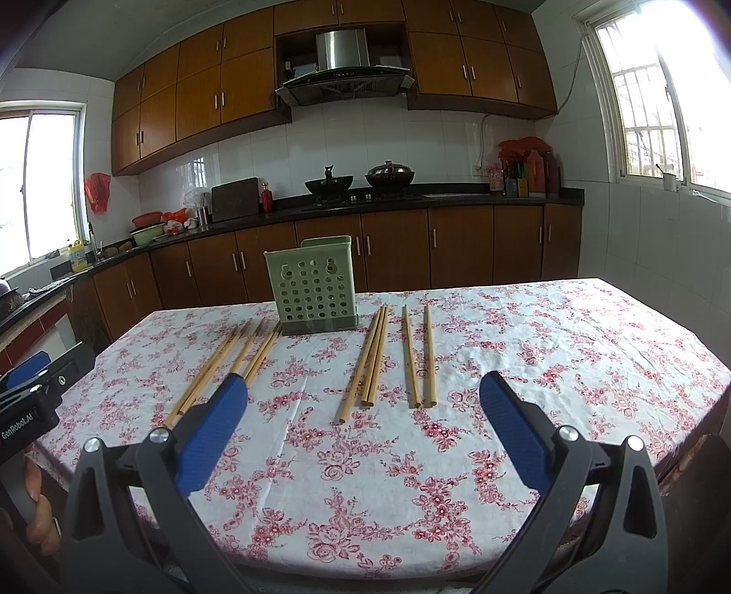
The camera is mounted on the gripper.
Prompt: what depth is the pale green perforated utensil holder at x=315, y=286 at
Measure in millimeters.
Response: The camera is 423 mm from the pale green perforated utensil holder at x=315, y=286.

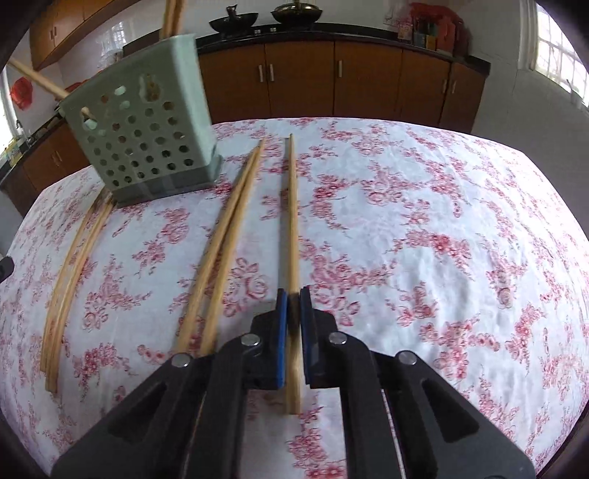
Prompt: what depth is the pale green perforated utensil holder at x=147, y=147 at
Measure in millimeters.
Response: The camera is 154 mm from the pale green perforated utensil holder at x=147, y=147.

